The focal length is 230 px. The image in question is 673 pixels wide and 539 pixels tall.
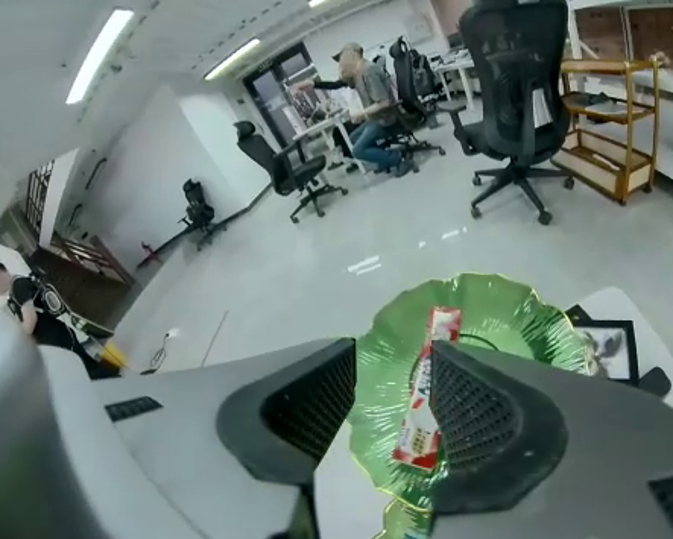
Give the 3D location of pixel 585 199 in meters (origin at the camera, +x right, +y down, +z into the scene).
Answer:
(1.279, -0.319, 0.719)

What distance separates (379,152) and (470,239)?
129.9 centimetres

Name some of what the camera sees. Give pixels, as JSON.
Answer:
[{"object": "snack packet", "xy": [421, 425]}]

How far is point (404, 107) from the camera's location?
169.5 cm

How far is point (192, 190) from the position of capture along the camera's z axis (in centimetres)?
390.4

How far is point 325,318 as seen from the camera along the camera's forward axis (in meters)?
1.313

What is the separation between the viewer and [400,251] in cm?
133.0

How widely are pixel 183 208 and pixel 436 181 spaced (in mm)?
4687

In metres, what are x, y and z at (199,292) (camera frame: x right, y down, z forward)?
(-1.654, 0.307, 2.753)

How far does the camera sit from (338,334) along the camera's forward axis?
46.70 inches

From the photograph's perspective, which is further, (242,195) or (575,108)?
(242,195)

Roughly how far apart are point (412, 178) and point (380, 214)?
1.749ft

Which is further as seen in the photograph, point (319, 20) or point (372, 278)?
point (319, 20)

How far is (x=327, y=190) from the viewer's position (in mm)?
2500

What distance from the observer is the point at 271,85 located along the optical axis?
4.329 metres

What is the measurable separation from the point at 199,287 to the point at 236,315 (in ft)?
4.353

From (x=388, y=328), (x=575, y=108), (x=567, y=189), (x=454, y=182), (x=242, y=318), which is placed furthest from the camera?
(x=242, y=318)

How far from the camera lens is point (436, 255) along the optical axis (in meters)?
1.139
